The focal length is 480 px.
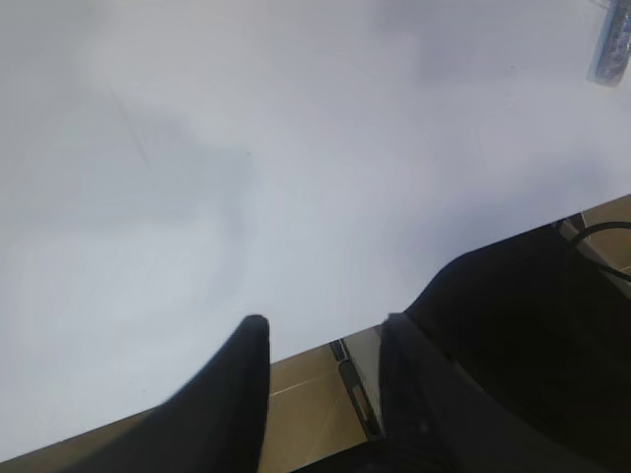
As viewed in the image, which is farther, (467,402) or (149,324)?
(149,324)

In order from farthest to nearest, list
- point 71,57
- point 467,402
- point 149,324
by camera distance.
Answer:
point 149,324, point 71,57, point 467,402

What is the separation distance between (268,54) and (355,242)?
4.80 inches

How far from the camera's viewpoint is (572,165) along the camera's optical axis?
299 millimetres

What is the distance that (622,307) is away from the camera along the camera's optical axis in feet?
1.857

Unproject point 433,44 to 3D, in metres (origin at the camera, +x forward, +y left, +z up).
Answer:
(0.283, -0.068, 0.102)

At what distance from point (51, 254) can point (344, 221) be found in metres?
0.174

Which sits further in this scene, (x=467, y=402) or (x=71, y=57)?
(x=71, y=57)

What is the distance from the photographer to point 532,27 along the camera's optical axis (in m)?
0.285

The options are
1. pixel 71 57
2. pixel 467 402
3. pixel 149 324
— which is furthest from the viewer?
pixel 149 324

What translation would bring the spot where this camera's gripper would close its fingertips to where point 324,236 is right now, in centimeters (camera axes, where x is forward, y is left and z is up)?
(17.6, -0.3, 2.1)

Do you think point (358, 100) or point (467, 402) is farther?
point (358, 100)

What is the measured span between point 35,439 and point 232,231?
0.178m

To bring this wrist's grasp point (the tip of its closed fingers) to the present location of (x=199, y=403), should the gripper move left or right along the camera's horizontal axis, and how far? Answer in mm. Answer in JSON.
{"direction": "left", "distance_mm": 21}

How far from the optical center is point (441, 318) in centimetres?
47.5

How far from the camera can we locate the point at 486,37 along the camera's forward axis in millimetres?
284

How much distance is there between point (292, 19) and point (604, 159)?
0.206 meters

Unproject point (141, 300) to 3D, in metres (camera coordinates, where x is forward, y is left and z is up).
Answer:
(0.294, 0.105, -0.049)

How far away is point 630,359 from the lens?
0.487 meters

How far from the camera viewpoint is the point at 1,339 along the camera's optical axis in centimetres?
29.3

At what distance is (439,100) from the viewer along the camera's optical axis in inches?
11.34

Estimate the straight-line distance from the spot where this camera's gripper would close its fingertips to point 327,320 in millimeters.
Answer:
186

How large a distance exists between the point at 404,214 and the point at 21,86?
0.232 m

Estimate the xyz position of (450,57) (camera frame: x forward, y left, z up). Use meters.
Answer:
(0.285, -0.078, 0.095)

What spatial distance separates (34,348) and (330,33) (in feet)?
0.842

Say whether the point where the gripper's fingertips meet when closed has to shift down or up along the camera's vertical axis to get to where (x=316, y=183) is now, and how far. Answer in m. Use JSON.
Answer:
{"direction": "up", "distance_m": 0.053}

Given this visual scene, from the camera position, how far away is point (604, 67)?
288 millimetres
